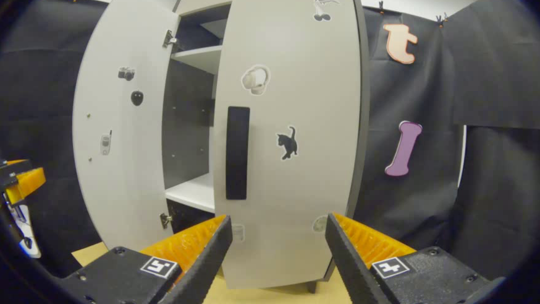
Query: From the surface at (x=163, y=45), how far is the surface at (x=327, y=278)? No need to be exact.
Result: 81 cm.
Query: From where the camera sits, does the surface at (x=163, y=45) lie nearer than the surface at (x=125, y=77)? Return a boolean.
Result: False
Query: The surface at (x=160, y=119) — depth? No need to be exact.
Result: 46 cm.
